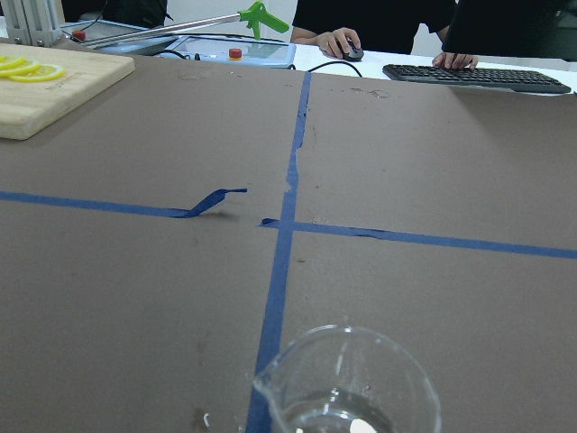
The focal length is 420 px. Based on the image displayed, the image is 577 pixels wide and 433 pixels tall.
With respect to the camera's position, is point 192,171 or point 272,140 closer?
point 192,171

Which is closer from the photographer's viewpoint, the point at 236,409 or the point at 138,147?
the point at 236,409

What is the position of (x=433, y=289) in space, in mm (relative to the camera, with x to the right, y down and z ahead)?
(86, 44, 251)

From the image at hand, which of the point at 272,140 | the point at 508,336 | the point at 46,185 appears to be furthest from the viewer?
the point at 272,140

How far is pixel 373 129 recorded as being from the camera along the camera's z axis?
0.46 meters

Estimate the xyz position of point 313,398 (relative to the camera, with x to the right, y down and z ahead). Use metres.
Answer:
(0.010, 0.078, 0.178)

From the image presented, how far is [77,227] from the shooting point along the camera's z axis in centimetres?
27.1

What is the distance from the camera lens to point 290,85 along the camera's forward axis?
22.34 inches

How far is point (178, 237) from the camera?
27.2cm

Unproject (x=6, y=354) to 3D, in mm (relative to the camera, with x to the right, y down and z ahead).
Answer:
(-129, 64, 190)

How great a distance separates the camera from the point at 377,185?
0.35 metres

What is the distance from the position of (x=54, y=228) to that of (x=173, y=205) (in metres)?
0.08

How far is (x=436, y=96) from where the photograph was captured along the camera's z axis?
1.900 ft

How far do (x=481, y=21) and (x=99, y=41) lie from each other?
766mm

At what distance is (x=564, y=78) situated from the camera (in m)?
1.16

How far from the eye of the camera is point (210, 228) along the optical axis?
0.926 feet

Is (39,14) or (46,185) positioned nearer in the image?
(46,185)

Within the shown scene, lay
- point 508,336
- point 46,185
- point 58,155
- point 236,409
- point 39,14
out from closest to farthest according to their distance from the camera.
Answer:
point 236,409, point 508,336, point 46,185, point 58,155, point 39,14

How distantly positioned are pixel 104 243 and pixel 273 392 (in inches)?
5.77

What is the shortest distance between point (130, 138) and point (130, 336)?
0.24 m

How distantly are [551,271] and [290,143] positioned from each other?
0.24m

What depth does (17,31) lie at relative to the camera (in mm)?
588

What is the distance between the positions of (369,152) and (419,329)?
22.1cm
